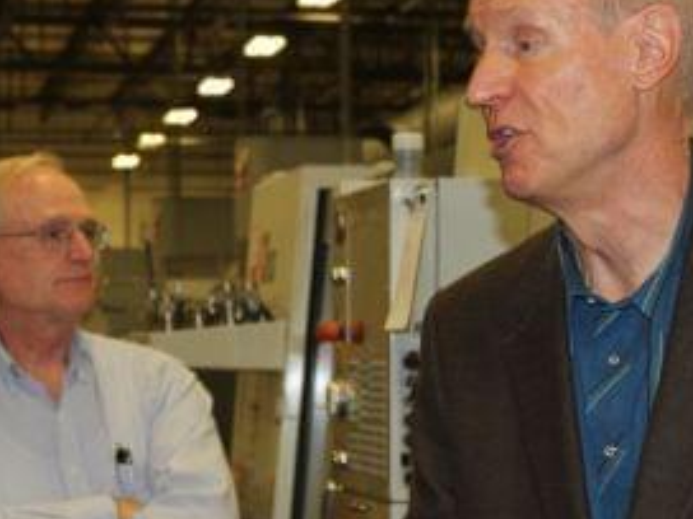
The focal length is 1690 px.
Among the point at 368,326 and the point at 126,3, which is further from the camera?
the point at 126,3

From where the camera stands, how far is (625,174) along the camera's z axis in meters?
2.08

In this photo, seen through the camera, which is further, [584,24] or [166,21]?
[166,21]

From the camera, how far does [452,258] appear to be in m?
3.38

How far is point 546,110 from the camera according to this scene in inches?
83.6

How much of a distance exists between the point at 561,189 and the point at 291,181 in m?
2.83

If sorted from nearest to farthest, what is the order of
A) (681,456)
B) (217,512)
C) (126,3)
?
(681,456) → (217,512) → (126,3)

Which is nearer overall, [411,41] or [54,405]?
[54,405]

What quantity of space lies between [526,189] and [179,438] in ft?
4.46

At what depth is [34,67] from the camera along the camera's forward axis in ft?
61.1

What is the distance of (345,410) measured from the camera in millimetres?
3697

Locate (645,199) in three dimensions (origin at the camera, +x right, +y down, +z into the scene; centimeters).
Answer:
(36, -7, 208)

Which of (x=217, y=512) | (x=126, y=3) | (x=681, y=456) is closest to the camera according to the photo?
(x=681, y=456)

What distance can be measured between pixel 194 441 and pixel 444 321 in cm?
119

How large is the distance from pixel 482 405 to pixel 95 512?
3.82 ft

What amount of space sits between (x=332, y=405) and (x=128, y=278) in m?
7.78

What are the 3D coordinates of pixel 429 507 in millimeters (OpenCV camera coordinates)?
(108, 325, 2208)

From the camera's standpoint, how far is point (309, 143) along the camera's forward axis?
10314 mm

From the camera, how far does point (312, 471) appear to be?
4.21 meters

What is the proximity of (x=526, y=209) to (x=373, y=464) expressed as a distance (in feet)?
2.03

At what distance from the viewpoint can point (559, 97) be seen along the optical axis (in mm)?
2127

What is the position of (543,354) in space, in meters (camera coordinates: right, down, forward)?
(0.24, 0.12, 2.07)

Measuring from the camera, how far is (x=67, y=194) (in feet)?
11.4
